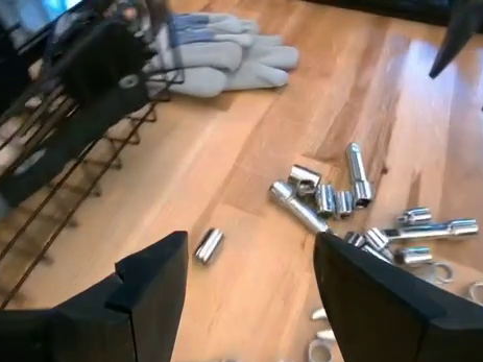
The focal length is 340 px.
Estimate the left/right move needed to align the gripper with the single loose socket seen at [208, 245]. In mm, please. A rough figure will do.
left: 14 mm
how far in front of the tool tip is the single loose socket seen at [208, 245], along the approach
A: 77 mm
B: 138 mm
B
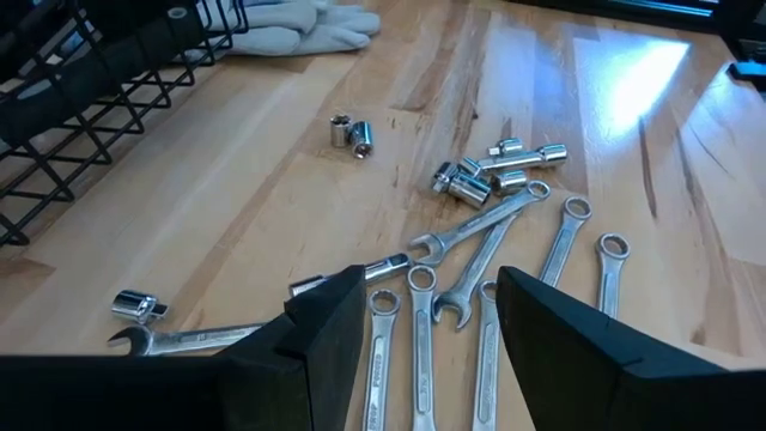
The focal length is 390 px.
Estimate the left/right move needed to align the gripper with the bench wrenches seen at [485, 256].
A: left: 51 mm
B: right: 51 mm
B
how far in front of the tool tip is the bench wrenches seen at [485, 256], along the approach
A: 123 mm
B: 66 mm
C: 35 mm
A
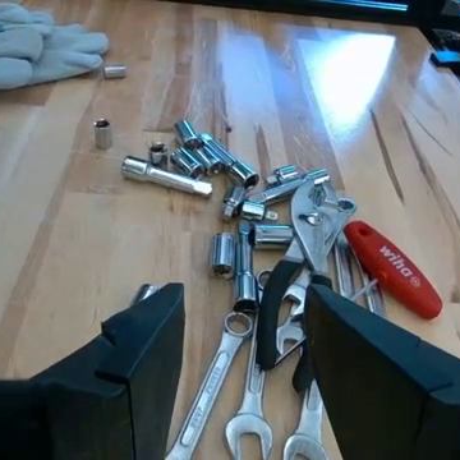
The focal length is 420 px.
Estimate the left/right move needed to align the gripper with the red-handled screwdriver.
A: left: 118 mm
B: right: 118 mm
B
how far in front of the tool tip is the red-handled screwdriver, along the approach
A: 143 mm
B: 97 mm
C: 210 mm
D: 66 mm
A
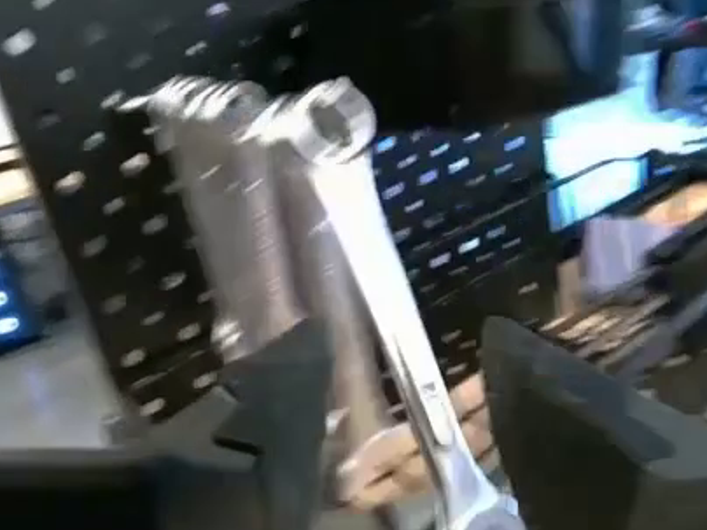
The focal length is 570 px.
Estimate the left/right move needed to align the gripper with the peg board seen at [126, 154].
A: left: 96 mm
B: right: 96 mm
A
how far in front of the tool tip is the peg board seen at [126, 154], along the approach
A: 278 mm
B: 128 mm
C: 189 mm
B
